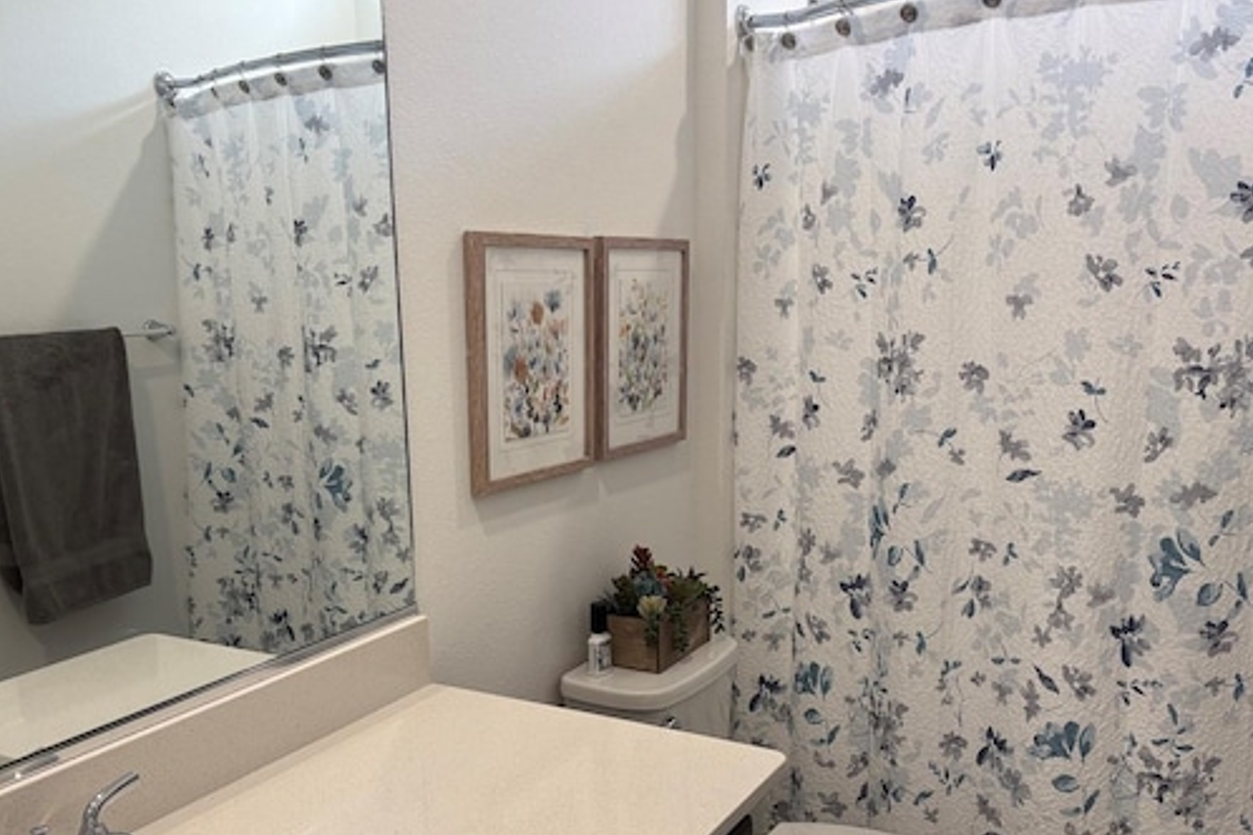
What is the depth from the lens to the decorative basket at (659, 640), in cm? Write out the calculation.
Opposite edges: (610, 646), (711, 634)
Physical span parallel to the image plane ~ 17.9 cm
Span in the image = sqrt((711 - 610)**2 + (646 - 634)**2) = 102 px
Focal length ~ 1190 px
Distance from the camera = focal length * physical span / span in the image = 1190 * 17.9 / 102 = 208.8 cm
